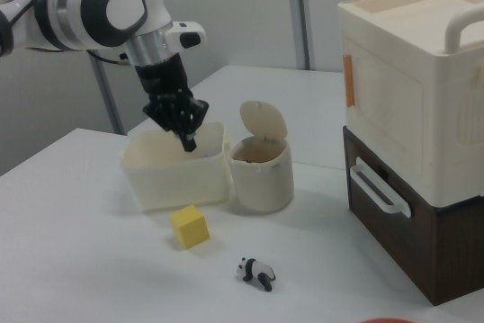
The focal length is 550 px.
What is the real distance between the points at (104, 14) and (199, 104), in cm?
22.6
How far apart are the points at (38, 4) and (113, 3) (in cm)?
11.2
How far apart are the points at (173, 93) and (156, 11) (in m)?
0.136
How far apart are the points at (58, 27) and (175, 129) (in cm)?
26.5
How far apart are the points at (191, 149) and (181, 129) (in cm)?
4.6
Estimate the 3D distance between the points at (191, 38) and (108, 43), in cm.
14.8
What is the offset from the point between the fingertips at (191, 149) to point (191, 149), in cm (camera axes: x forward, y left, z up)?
-1.0, -0.2, -0.1
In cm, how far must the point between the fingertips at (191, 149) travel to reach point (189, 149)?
1.4
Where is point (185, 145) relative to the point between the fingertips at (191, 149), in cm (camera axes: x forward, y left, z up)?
-1.7, 0.7, 0.7
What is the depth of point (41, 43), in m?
0.784
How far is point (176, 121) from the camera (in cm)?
93.5
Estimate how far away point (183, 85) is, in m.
0.897
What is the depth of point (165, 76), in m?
0.871
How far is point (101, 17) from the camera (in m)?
0.726
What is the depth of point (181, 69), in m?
0.890
